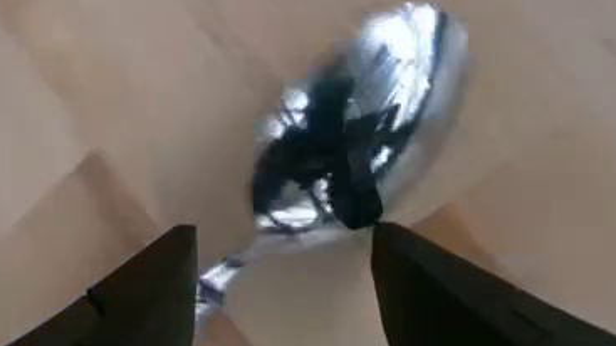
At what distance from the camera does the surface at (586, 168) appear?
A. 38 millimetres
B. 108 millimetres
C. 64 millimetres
B
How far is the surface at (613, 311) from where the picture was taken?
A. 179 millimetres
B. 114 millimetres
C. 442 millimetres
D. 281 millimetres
B
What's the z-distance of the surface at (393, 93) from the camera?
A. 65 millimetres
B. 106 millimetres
B
